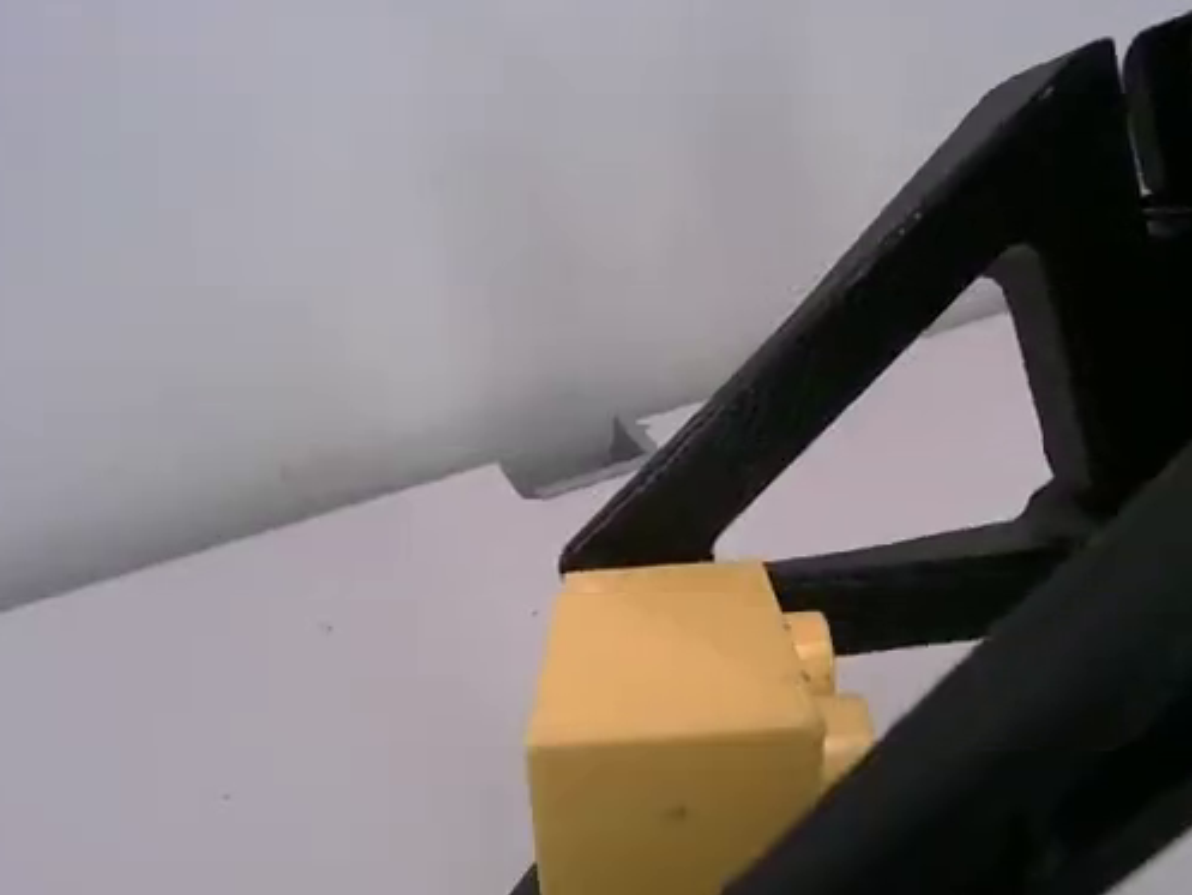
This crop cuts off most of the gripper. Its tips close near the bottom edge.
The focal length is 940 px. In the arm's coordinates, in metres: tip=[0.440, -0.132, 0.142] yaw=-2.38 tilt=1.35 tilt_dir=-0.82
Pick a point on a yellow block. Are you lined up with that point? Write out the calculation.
Yellow block: pixel (675, 831)
Going straight down, the gripper lands at: (720, 864)
Error right in the image ~ -0.004 m
Error up in the image ~ -0.014 m, ignoring height (the point only appears above the landing spot because of the viewpoint)
Image right, in the arm's axes = (cos(yaw), sin(yaw)) = (cos(-2.38), sin(-2.38)) = (-0.724, -0.690)
Image up, in the arm's axes = (-sin(yaw), cos(yaw)) = (0.690, -0.724)
Move = error right * image right + error up * image up = -0.004 * (-0.724, -0.690) + (-0.014) * (0.690, -0.724) = (-0.007, 0.013) m
New position = tip + move = (0.440, -0.132) + (-0.007, 0.013) = (0.433, -0.119) m
Distance to move = sqrt((-0.007)**2 + 0.013**2) = 0.015 m
Lined up (within 0.02 m)? 0.015 < 0.02, so yes
